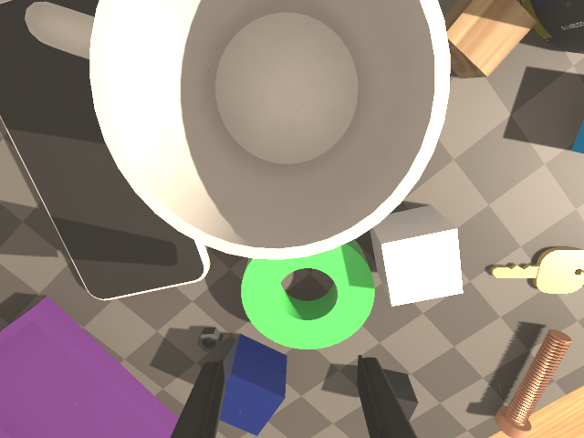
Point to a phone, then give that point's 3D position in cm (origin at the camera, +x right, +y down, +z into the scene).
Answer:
(84, 168), at (-10.4, -2.5, 18.0)

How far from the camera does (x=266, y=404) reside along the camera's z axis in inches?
7.80

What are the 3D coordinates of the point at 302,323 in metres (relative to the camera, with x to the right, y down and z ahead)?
(0.006, 0.057, 0.196)

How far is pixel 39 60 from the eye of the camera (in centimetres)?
16.3

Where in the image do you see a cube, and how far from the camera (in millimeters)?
(417,255), 164 millimeters

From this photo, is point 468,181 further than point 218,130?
Yes

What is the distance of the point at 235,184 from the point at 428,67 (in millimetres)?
73

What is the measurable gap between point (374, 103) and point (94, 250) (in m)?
0.164

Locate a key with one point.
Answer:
(550, 270)

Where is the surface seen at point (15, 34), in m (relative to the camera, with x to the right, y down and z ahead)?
(-0.124, -0.082, 0.160)

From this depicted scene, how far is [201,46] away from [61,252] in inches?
5.88

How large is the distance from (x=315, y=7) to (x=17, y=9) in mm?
130

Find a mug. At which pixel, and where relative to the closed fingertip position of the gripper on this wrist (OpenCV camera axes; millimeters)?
[264,110], offset (-13, -108, 42)

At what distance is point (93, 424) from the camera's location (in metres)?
0.247

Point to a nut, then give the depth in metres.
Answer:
(207, 343), 0.222 metres

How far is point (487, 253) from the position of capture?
0.200 metres

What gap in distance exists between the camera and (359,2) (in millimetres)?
100

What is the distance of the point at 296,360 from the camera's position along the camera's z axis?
0.750 ft

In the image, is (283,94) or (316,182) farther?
(283,94)

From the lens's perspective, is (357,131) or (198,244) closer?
(357,131)

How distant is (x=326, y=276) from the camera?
0.207 metres

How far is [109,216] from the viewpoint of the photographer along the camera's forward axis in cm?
18.9
